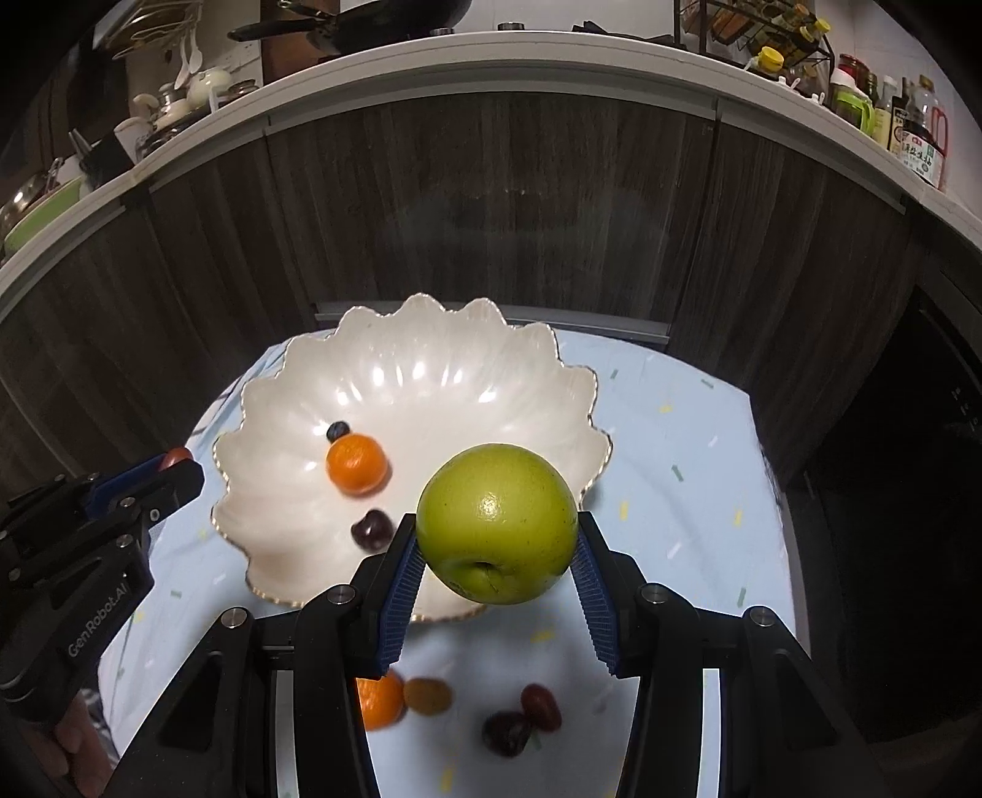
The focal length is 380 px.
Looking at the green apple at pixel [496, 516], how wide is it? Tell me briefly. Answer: Around 0.044 meters, I'd say.
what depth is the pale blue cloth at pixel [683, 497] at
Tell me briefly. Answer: Approximately 0.266 meters.
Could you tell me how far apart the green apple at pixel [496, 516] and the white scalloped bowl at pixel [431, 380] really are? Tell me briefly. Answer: About 0.263 meters apart.
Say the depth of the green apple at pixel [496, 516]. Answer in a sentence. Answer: I'd estimate 0.089 meters.
